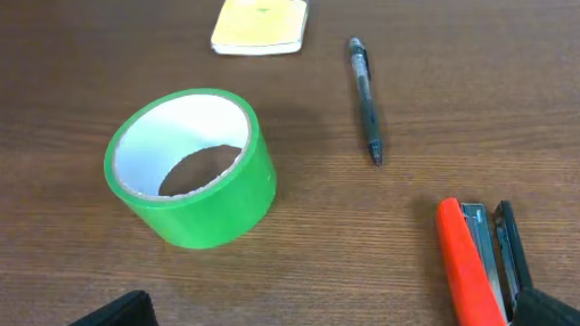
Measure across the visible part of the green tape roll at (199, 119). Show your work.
Actual size ≈ 9.8 cm
Edges: (164, 97), (214, 246)
Size in the image = √((214 - 164)² + (246 - 97)²) = 157 px
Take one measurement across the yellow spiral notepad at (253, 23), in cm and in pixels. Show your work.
Actual size ≈ 8.6 cm
Edges: (216, 22), (304, 26)
Size in the image = √((304 - 216)² + (26 - 22)²) = 88 px
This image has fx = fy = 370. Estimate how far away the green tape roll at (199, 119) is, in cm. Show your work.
Depth = focal length · actual size / size in the image = 370 · 9.8 / 157 = 23.1 cm
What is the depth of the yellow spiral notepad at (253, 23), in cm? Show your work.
Depth = focal length · actual size / size in the image = 370 · 8.6 / 88 = 36.2 cm
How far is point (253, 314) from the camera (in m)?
0.202
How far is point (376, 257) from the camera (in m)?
0.215
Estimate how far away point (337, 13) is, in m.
0.363
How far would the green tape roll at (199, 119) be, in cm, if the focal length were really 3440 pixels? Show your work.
Depth = focal length · actual size / size in the image = 3440 · 9.8 / 157 = 214.7 cm
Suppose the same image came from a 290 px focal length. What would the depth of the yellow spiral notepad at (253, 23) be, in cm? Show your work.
Depth = focal length · actual size / size in the image = 290 · 8.6 / 88 = 28.3 cm
